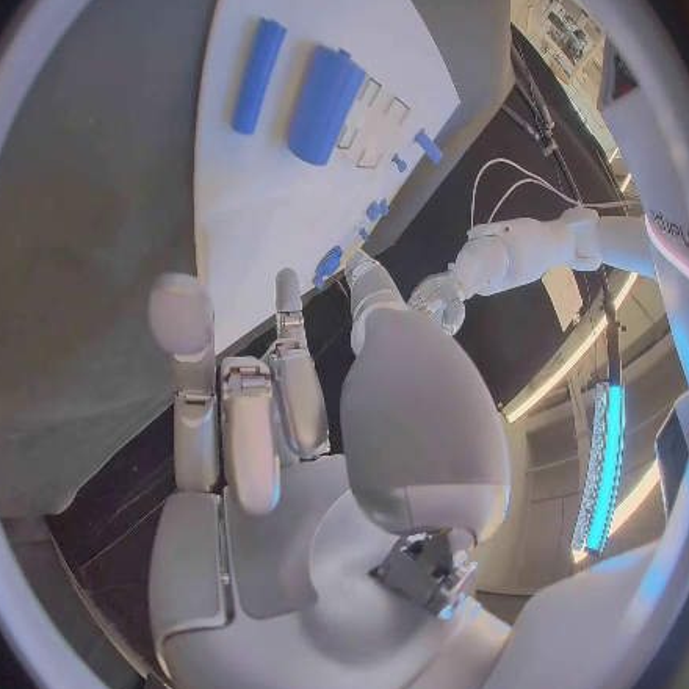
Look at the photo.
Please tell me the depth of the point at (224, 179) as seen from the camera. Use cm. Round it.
About 11 cm
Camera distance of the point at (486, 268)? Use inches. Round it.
About 12 in
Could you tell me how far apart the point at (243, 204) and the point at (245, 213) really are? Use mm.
About 9 mm
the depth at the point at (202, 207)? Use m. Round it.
About 0.11 m
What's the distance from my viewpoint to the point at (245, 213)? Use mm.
About 144 mm
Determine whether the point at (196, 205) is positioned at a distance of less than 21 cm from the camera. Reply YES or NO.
YES
